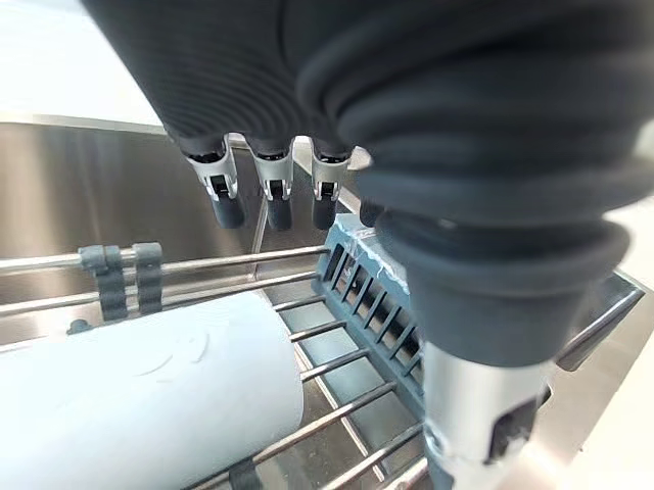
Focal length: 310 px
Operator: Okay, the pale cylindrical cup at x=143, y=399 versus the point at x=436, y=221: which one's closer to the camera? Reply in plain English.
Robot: Looks like the point at x=436, y=221.
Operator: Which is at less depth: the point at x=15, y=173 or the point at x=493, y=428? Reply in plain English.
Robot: It looks like the point at x=493, y=428 is nearer.
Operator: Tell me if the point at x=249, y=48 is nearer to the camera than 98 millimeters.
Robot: yes
